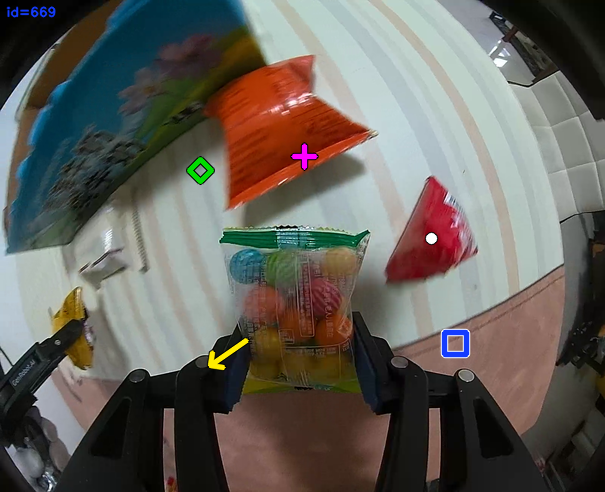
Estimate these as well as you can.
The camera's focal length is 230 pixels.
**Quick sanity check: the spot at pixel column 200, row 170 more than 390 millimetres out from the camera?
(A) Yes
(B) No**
B

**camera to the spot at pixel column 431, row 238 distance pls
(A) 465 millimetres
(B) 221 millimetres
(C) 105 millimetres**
C

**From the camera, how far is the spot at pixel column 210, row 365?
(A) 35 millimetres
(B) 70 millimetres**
B

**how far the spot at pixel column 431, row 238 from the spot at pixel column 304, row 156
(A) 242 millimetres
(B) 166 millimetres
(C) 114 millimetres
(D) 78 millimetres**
D

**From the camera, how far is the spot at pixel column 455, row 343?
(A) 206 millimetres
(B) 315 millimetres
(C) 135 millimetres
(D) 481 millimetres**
C

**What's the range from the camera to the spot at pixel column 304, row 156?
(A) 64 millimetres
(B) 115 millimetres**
B

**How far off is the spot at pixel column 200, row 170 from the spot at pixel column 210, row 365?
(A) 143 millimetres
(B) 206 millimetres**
A

